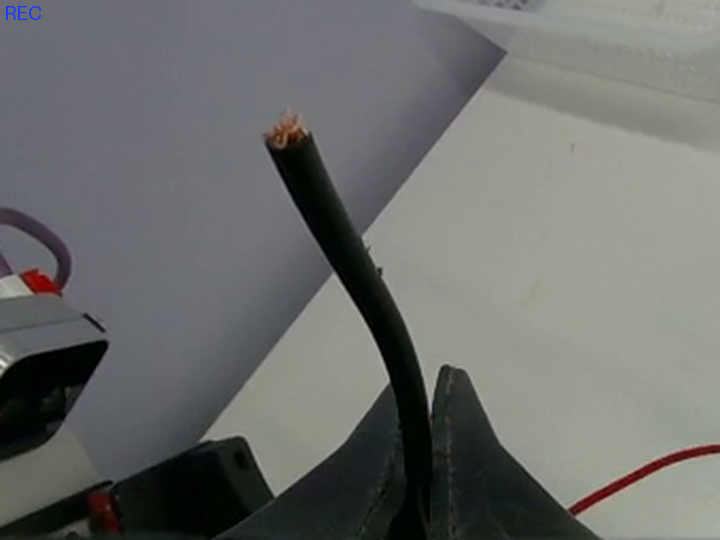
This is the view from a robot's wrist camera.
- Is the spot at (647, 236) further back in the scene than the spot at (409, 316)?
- No.
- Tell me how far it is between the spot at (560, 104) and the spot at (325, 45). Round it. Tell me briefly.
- Estimated: 21 centimeters.
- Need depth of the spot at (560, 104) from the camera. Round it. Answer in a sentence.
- It's roughly 68 centimeters from the lens.
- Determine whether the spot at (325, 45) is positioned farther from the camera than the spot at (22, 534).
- Yes.
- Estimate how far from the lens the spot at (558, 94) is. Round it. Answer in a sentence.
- The spot at (558, 94) sits about 69 centimeters away.
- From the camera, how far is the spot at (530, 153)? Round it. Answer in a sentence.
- It's about 67 centimeters away.
